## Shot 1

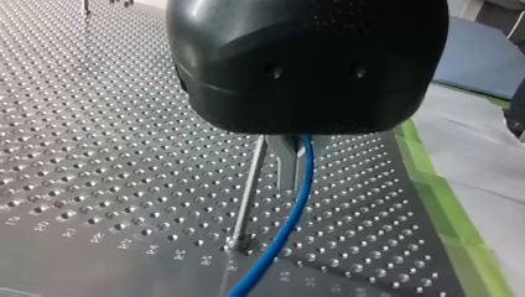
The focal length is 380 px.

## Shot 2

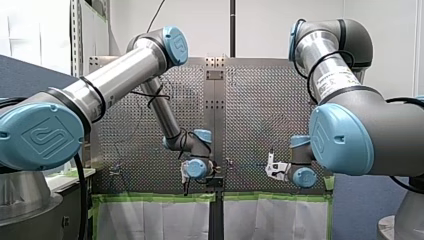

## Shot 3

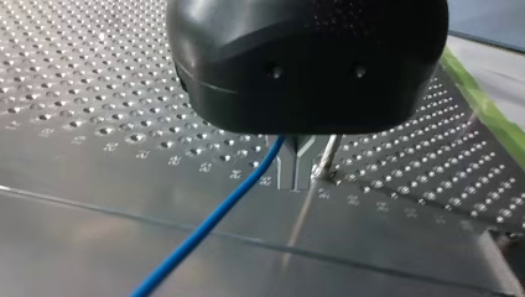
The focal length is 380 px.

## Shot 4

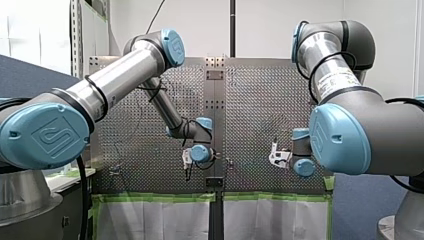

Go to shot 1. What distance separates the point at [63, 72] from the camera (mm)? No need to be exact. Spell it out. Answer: Four hundred seventy-five millimetres
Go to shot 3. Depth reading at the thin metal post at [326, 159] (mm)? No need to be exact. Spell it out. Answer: Two hundred fifty-nine millimetres
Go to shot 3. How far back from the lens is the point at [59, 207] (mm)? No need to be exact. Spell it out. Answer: One hundred ninety-one millimetres
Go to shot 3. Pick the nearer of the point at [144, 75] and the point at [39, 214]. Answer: The point at [39, 214]
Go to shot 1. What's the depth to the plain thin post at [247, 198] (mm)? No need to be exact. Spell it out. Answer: Two hundred seventy-four millimetres
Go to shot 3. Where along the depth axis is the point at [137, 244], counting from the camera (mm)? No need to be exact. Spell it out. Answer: One hundred eighty-three millimetres
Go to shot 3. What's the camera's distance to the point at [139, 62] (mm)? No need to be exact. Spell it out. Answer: Three hundred forty-four millimetres
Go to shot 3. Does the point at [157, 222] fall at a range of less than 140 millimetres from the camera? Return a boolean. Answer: False
